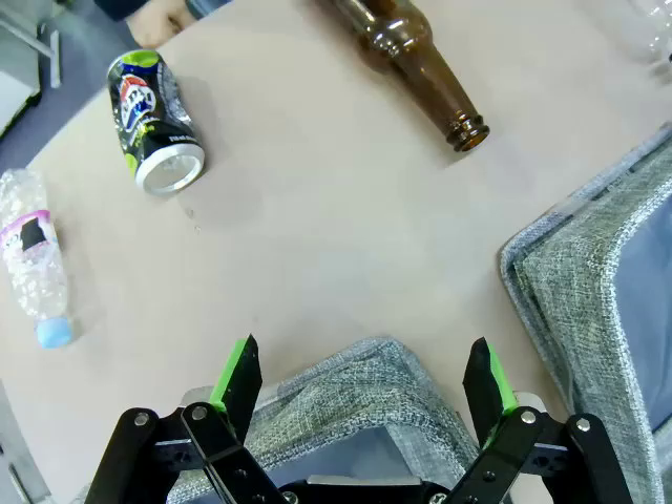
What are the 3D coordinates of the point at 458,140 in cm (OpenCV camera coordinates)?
(7.3, -7.0, 21.1)

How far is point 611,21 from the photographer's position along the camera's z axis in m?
0.23

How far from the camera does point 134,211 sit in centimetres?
27.4

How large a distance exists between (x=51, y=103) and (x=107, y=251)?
1357mm

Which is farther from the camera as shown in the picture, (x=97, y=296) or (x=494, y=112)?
(x=97, y=296)

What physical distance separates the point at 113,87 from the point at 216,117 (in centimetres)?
8.7

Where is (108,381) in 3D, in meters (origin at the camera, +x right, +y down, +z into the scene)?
(-0.188, 0.103, 0.265)

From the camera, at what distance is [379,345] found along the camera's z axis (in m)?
0.23

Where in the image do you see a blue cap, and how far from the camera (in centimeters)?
(54, 333), 24.6 centimeters

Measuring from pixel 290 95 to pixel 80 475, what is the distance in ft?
1.28

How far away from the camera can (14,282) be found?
24.5 centimetres

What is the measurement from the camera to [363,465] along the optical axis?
0.745 ft

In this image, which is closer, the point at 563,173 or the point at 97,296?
the point at 563,173

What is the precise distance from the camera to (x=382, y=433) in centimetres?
22.6

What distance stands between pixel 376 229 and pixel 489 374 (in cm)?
14.1

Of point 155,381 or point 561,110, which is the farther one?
point 155,381

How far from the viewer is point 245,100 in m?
0.27

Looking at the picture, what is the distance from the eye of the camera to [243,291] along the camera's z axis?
254 mm
